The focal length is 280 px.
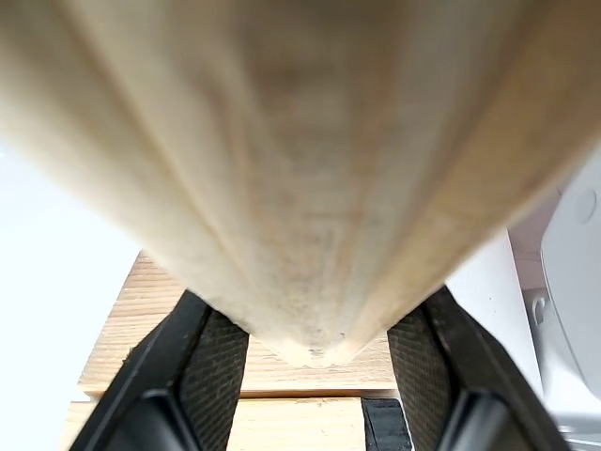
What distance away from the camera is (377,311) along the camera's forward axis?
0.218ft

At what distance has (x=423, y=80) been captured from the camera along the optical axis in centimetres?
3.1

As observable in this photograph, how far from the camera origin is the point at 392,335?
80 mm

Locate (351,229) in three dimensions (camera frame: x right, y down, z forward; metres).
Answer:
(0.007, -0.002, 0.046)

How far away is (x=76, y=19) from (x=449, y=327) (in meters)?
0.075

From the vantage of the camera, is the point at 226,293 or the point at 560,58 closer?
the point at 560,58

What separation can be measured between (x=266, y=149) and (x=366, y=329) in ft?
0.179

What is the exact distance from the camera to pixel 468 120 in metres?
0.035

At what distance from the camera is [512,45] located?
30 millimetres

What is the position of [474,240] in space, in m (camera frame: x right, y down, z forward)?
(0.029, -0.001, 0.050)

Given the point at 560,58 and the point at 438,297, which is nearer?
the point at 560,58

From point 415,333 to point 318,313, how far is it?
0.023 metres

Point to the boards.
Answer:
(131, 338)

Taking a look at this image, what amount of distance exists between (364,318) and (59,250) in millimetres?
376

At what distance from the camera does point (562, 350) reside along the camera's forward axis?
21.1cm

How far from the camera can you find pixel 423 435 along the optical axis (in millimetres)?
66

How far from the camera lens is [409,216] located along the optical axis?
44mm

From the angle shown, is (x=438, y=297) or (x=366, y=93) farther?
(x=438, y=297)
